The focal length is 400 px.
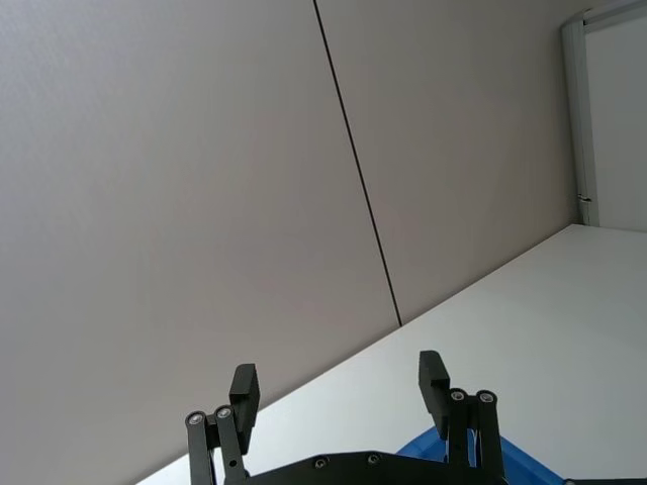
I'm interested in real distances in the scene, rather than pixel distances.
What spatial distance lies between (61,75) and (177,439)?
41.5 cm

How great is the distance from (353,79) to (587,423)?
0.458m

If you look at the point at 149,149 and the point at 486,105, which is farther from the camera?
the point at 486,105

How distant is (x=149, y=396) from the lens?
1.487ft

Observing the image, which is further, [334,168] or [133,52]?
[334,168]

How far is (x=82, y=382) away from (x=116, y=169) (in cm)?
22.9

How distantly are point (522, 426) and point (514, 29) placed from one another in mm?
580

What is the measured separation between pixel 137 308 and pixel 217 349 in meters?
0.106

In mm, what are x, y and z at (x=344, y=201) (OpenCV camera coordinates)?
(25, -47, 537)

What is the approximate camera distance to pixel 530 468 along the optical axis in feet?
0.888

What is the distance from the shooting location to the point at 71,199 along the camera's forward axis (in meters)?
0.393

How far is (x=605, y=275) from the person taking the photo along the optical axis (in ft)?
1.917

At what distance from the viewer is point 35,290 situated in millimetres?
390

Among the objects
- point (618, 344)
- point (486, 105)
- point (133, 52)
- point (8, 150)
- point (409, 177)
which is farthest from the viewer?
point (486, 105)

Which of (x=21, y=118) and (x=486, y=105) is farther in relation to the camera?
(x=486, y=105)

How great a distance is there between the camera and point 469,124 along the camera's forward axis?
2.027 ft

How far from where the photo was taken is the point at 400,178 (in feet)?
1.885

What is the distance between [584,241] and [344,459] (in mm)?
732

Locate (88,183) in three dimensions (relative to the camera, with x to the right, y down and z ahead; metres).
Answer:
(-0.238, -0.053, 0.398)

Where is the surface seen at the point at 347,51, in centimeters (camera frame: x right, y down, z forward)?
(2.8, -23.7, 50.7)

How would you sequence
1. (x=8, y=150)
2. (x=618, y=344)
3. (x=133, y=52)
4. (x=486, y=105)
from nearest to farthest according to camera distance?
(x=8, y=150) < (x=133, y=52) < (x=618, y=344) < (x=486, y=105)

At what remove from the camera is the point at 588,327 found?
1.606 ft

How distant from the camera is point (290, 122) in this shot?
0.487 m
